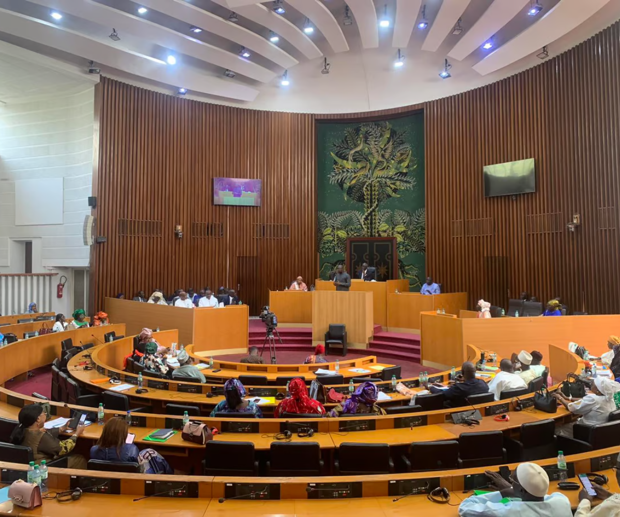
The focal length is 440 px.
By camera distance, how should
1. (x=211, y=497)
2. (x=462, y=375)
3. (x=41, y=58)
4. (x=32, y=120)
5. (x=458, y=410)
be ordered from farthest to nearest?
1. (x=32, y=120)
2. (x=41, y=58)
3. (x=462, y=375)
4. (x=458, y=410)
5. (x=211, y=497)

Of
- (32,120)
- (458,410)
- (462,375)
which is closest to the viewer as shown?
(458,410)

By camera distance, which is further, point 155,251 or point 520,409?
point 155,251

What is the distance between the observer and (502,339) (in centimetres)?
853

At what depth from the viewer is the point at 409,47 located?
1447 centimetres

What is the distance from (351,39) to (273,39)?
122 inches

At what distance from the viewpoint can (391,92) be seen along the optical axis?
15.4 metres

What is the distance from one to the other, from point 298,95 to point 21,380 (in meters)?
12.4

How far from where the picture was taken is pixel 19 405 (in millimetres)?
4625

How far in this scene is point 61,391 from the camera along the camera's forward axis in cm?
615

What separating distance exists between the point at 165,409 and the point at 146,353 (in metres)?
2.41

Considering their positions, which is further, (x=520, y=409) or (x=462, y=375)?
(x=462, y=375)

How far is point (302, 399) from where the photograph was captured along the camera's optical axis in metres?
4.43

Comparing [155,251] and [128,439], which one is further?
[155,251]

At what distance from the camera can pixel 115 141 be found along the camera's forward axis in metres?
13.6

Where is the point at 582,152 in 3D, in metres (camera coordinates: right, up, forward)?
(6.99, 2.72, 11.27)

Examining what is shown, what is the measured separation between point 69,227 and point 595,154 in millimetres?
15192

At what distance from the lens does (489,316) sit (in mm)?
9047

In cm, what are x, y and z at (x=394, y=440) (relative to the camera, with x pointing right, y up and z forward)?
(75, -161, 390)

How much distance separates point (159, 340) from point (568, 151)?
11212 mm

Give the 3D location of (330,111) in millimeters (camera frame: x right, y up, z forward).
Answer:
(765, 5371, 16031)

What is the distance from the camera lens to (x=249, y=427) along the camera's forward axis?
4.09 metres

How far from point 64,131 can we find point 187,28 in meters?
5.36
